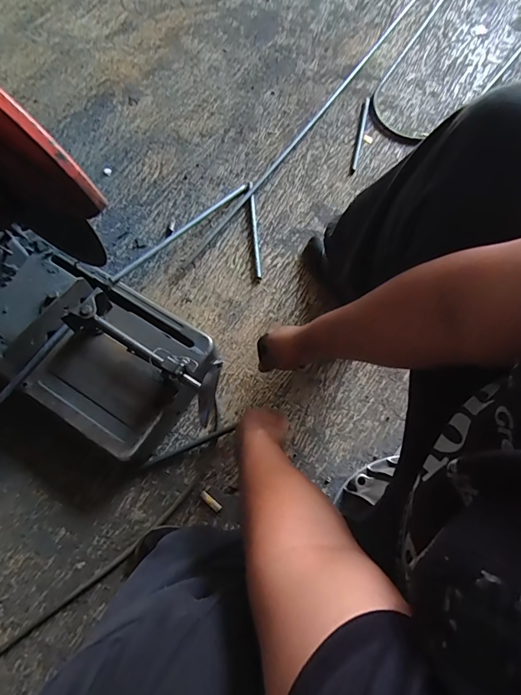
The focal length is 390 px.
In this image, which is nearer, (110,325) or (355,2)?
(110,325)

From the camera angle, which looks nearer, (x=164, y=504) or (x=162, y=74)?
(x=164, y=504)

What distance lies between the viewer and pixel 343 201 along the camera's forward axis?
2.937ft

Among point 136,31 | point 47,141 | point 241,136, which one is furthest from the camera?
point 136,31

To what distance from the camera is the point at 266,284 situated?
32.04 inches

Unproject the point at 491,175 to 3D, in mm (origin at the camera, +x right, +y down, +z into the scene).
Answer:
(221, -165, 373)

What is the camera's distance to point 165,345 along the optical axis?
67.9cm

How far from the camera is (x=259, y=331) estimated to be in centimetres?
78.0

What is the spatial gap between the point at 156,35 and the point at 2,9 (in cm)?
46.8

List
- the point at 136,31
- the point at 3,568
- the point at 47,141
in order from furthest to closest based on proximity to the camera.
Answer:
the point at 136,31
the point at 3,568
the point at 47,141

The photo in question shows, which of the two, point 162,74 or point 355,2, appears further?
point 355,2

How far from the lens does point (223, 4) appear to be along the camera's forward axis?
115.3 centimetres

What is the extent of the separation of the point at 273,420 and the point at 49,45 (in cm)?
121.6

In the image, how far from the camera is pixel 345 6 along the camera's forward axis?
1172 mm

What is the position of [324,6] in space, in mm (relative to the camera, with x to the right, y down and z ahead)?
(185, -995, 1135)

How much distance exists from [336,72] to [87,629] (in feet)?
4.409

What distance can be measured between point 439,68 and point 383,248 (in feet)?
2.925

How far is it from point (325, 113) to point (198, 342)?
0.707 metres

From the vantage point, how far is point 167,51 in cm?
106.3

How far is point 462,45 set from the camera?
43.36 inches

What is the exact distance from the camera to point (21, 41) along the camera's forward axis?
105.6 centimetres

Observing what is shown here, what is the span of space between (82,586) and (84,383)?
315 millimetres

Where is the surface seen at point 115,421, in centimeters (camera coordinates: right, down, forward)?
(-23.7, 12.1, 63.5)
